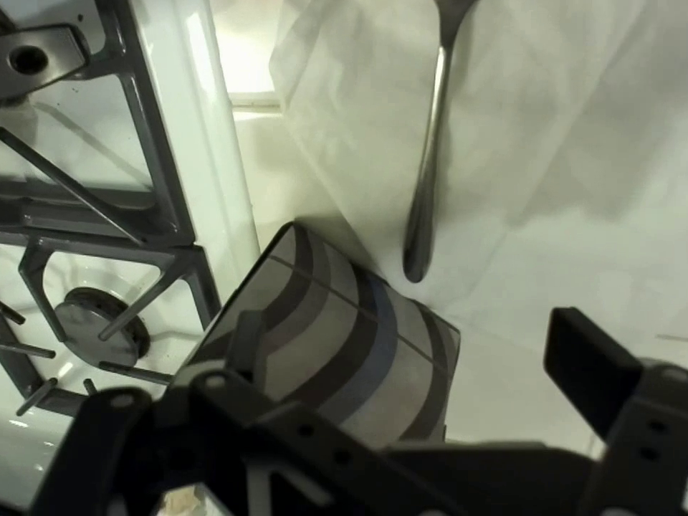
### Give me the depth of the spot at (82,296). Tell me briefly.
The z-distance from the camera to the spot at (82,296) is 0.418 meters.

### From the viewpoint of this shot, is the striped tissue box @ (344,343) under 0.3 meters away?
Yep

